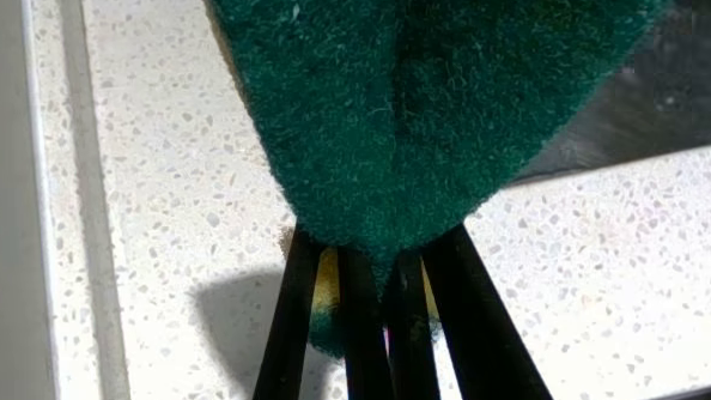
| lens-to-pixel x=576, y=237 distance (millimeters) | 345 |
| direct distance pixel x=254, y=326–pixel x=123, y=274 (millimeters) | 59 |
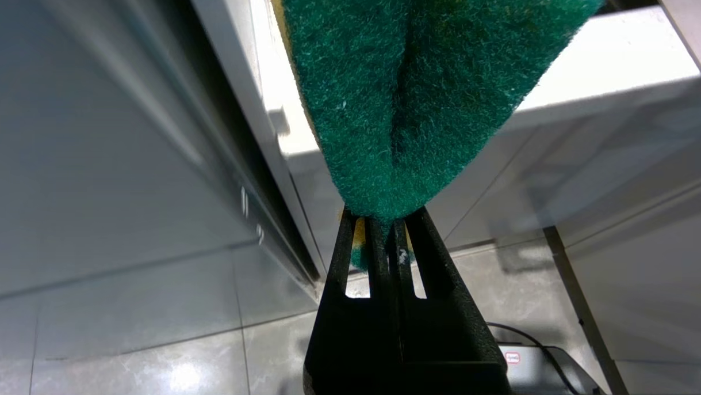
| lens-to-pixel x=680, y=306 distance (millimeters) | 730 |
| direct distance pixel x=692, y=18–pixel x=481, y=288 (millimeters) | 735 |
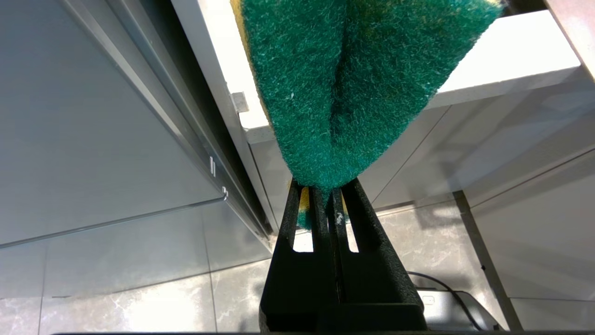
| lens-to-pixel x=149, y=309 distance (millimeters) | 1011 |
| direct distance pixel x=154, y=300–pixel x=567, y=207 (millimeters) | 1219 |
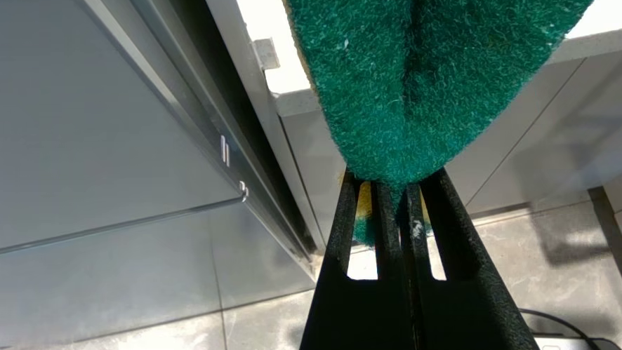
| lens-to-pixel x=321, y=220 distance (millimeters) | 736 |
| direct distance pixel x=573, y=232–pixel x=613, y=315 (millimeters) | 189 |
